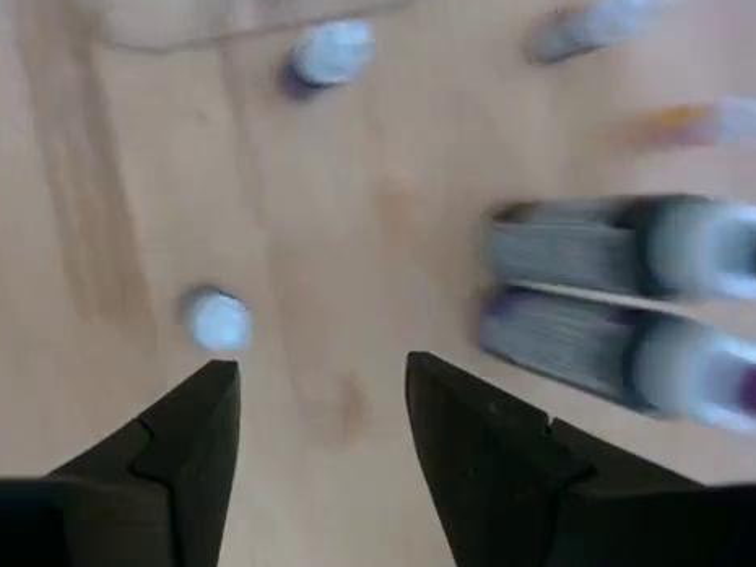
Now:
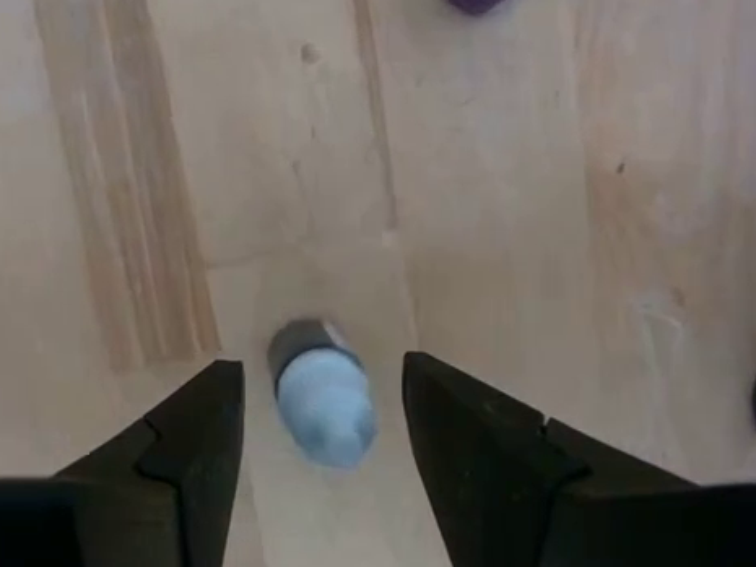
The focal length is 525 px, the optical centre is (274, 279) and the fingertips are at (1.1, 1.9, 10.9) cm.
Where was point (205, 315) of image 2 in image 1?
[140, 282]
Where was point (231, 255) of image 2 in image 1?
[157, 244]
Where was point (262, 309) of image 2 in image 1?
[177, 276]
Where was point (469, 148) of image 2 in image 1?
[303, 178]
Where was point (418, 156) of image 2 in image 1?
[273, 182]
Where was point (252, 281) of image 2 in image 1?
[171, 260]
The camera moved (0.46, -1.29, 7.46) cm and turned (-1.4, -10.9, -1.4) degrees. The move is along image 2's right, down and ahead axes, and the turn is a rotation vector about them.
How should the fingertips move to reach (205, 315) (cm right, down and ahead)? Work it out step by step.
Match in image 1: (140, 282)
Lens distortion: small
Without the rotation = (140, 282) rotated by (1.4, 10.9, 1.4) degrees = (243, 267)
Disparity in y = 267 - 315 = -48 px
Pixels from centre = 267 - 279 = -12 px
Depth = (focal length * move down - pixels from centre * move ahead) / disparity = (525 * (-1.29) - (-12) * 7.46) / (-48) = (-677.25 - (-89.52)) / (-48) = -587.73 / (-48) = 12.2 cm
Right of the camera = (x - centre x) * depth / focal length = (205 - 274) * 12.2 / 525 = -1.6 cm
Down from the camera = (y - centre y) * depth / focal length = (315 - 279) * 12.2 / 525 = 0.8 cm
From the fingertips = (right, down, depth) - fingertips = (-1.6, 0.8, 12.2) - (1.1, 1.9, 10.9) = (-2.7, -1.1, 1.3) cm
Between the fingers? no
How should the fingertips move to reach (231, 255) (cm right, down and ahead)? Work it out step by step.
Match in image 1: (157, 244)
Lens distortion: small, but the parallax is too slight for a reliable depth
Depth by eye ~ 12.3 cm
Right of the camera = (x - centre x) * depth / focal length = (231 - 274) * 12.3 / 525 = -1.0 cm
Down from the camera = (y - centre y) * depth / focal length = (255 - 279) * 12.3 / 525 = -0.6 cm
From the fingertips = (right, down, depth) - fingertips = (-1.0, -0.6, 12.3) - (1.1, 1.9, 10.9) = (-2.1, -2.5, 1.4) cm
Between the fingers? no
